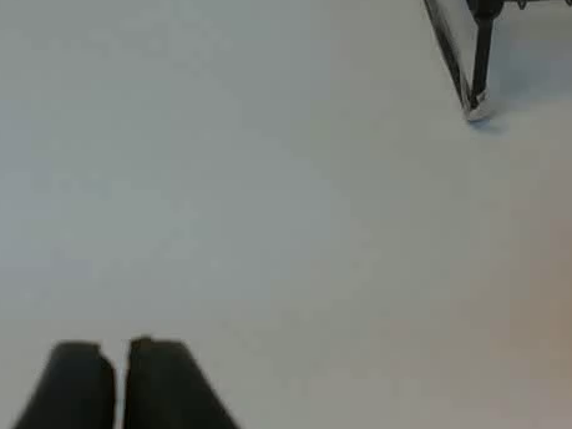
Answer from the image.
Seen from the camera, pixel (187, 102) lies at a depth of 15.0 inches.
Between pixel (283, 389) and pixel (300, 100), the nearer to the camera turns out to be pixel (283, 389).
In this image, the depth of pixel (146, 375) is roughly 4.2 inches.
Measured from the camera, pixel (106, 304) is 12.4 inches away.
